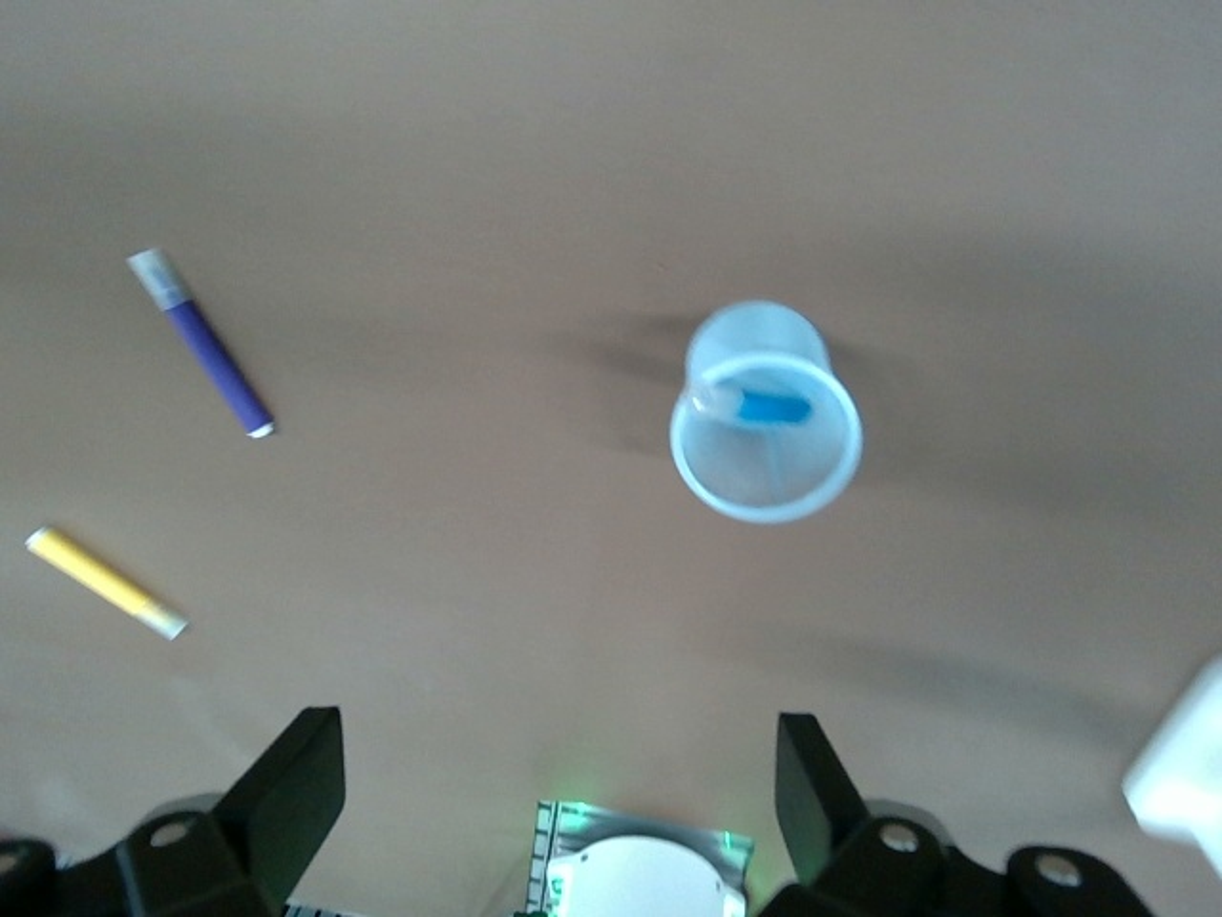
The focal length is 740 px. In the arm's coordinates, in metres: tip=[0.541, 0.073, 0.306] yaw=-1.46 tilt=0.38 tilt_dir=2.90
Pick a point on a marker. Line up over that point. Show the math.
Marker: pixel (149, 266)
Where the gripper would land: (662, 324)
Offset right in the picture ≈ -0.319 m
Offset up in the picture ≈ 0.030 m
Picture right, in the arm's axes = (cos(yaw), sin(yaw)) = (cos(-1.46), sin(-1.46)) = (0.111, -0.994)
Picture up, in the arm's axes = (-sin(yaw), cos(yaw)) = (0.994, 0.111)
Move = offset right × picture right + offset up × picture up = -0.319 × (0.111, -0.994) + 0.030 × (0.994, 0.111) = (-0.006, 0.320) m
Goal = tip + move = (0.541, 0.073) + (-0.006, 0.320) = (0.535, 0.393) m
Distance to move = √((-0.006)² + 0.320²) = 0.320 m
Lined up before the move (within 0.02 m)? 0.320 ≥ 0.02, so no
